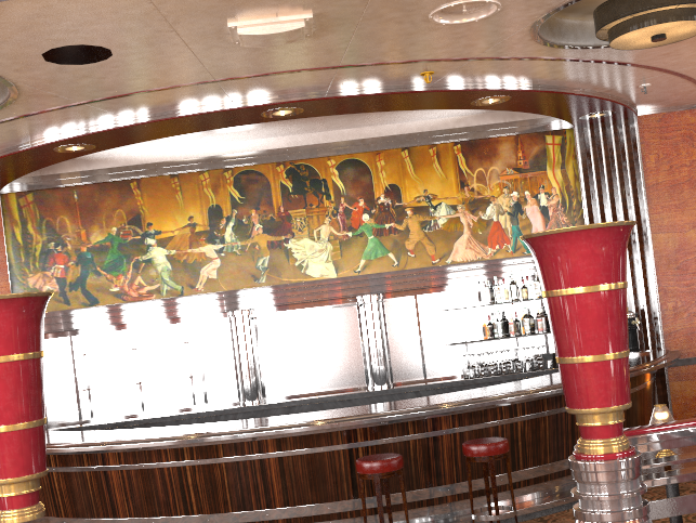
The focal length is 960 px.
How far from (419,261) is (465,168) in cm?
114

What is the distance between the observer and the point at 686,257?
10.3 metres

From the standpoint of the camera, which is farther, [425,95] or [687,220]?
[687,220]

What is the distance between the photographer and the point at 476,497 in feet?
25.4

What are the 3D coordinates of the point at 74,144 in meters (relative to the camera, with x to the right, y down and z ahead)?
(-2.34, -1.00, 8.23)

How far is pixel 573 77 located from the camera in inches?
328

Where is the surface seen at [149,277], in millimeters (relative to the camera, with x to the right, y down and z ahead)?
(-2146, 177, 10365)

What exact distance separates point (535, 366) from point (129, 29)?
645 centimetres

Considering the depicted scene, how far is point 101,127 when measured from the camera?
25.9 ft

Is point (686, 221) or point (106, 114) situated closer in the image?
point (106, 114)

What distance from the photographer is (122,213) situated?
34.1 ft

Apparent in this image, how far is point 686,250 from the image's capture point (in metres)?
10.3

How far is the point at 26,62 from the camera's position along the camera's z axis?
596cm

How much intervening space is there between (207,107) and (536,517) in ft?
13.9

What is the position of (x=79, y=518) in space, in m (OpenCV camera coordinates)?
(-2.27, 2.17, 7.99)

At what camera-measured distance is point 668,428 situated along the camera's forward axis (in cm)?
361

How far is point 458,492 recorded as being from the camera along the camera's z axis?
7.63 m

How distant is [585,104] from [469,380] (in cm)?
306

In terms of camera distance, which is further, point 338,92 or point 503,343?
point 503,343

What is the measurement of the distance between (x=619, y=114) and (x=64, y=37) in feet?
20.8

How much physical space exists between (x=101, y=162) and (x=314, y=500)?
478 cm
